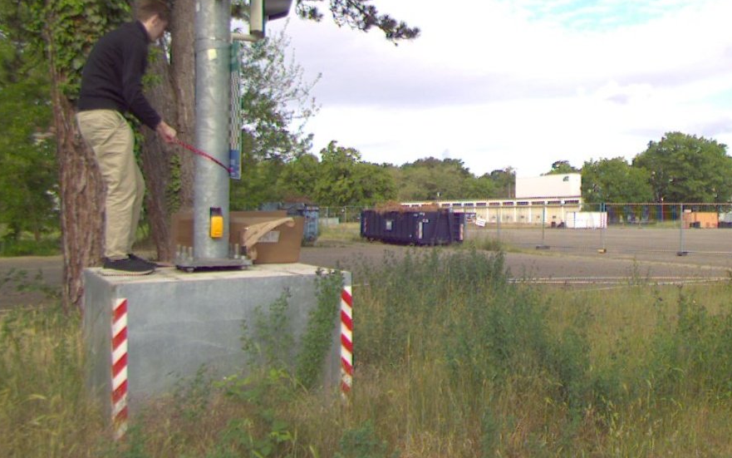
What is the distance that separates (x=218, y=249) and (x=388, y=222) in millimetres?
34020

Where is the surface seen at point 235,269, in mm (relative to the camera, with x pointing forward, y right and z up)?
(5326, -791, -243)

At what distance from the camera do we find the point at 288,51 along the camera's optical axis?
32781 millimetres

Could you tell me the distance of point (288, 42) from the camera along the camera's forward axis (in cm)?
3297

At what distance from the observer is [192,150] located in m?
5.52

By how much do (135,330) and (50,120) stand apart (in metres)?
3.98

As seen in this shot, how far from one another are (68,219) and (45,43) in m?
1.56

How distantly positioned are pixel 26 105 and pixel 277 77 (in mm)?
9404

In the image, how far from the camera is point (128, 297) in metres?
4.77

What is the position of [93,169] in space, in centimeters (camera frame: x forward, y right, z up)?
(524, -161, 35)

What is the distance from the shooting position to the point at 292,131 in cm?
2960

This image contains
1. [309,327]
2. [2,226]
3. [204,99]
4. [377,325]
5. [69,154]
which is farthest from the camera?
[2,226]

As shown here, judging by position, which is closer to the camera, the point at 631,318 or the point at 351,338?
the point at 351,338

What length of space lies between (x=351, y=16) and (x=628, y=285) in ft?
23.8

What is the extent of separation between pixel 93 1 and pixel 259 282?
4.19 m

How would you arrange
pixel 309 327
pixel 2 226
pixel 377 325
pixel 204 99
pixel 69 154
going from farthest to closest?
pixel 2 226, pixel 69 154, pixel 377 325, pixel 204 99, pixel 309 327

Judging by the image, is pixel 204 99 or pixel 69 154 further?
pixel 69 154

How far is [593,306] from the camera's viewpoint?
9844mm

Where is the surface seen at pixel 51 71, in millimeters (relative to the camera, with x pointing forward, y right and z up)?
(8027, -2828, 1396)

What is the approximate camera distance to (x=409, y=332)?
6.67 metres

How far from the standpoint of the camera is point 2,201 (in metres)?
29.2

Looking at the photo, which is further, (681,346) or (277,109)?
(277,109)

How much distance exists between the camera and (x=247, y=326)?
5.11 m
